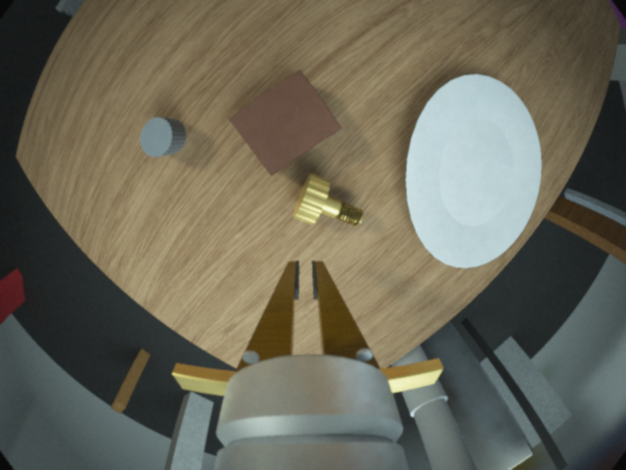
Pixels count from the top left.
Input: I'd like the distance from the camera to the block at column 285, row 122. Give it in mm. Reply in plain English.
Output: The block at column 285, row 122 sits about 153 mm away.
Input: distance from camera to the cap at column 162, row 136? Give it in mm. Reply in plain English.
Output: Somewhere near 149 mm.
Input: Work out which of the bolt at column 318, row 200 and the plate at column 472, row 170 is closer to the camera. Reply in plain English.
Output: The bolt is nearer the lens.
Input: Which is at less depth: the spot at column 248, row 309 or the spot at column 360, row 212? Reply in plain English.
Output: The spot at column 360, row 212 is closer to the camera.
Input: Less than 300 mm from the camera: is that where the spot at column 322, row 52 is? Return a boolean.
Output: True
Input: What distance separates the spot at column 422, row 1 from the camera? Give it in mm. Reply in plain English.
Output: I'd estimate 133 mm.
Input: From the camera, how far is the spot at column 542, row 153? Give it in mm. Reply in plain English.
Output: Around 199 mm.
